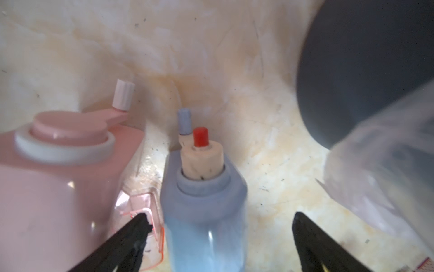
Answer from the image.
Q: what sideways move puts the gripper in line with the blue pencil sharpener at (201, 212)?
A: Left: 0.9 cm.
